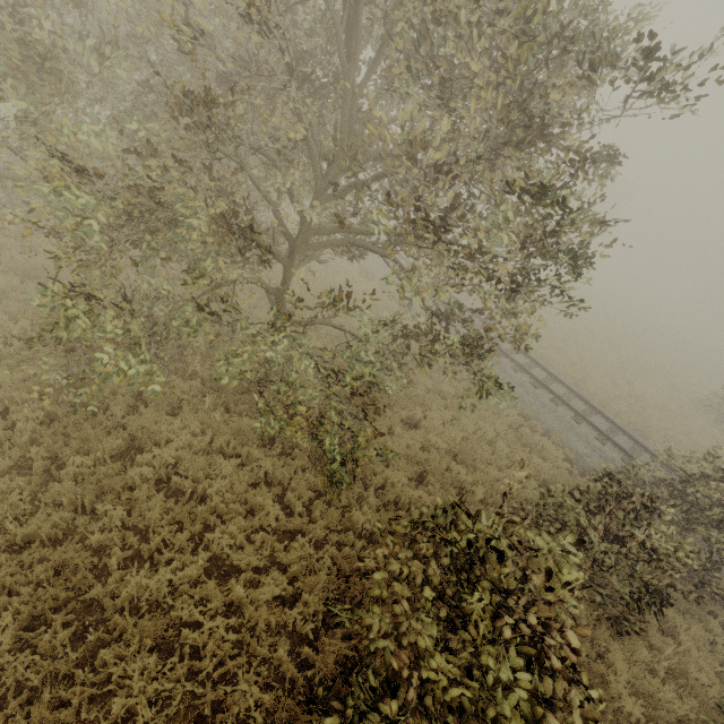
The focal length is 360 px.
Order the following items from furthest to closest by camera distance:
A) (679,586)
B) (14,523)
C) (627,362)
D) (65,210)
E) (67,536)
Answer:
(627,362), (679,586), (67,536), (14,523), (65,210)

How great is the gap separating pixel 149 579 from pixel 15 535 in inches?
79.1

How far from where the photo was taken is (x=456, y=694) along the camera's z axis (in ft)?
11.3

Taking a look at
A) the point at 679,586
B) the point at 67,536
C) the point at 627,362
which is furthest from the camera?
the point at 627,362

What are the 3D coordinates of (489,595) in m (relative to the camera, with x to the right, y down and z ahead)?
(1.39, 2.55, 3.95)

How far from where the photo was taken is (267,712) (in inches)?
196

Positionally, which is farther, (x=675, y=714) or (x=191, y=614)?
(x=675, y=714)

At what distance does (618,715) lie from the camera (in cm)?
645

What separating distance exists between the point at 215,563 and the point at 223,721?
202cm

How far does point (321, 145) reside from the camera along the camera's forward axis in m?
7.38

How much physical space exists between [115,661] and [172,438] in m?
3.67

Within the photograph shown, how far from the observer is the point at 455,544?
500 cm

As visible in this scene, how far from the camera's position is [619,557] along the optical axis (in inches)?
264

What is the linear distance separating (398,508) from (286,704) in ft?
13.5

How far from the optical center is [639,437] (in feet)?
49.9

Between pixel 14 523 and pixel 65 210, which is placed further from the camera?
pixel 14 523

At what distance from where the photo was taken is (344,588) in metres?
6.27

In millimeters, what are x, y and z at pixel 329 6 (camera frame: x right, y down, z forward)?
(-481, -5306, 5398)

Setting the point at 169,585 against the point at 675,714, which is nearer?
the point at 169,585

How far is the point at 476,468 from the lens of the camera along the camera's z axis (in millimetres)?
10227
